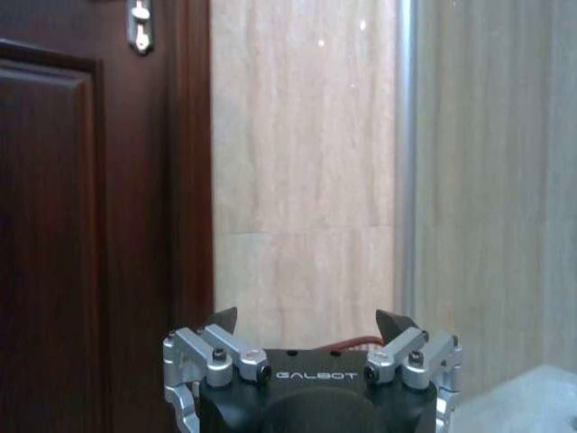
Q: Answer this for the image: the spot at pixel (x=492, y=204) closer to the camera than the spot at pixel (x=166, y=197)?
A: no
Q: Any idea how far the spot at pixel (x=267, y=37) is from the spot at pixel (x=226, y=149)? Reply in plain English.
A: The distance is about 0.202 meters.
Q: In this picture, how far from the camera is the spot at pixel (x=239, y=271)? Reply in plain English.
A: The depth is 0.618 meters.
Q: Roughly how far is the spot at pixel (x=132, y=245) from the spot at pixel (x=166, y=197) in the actual scene? Reply in plain English.
A: It comes to 0.102 meters.
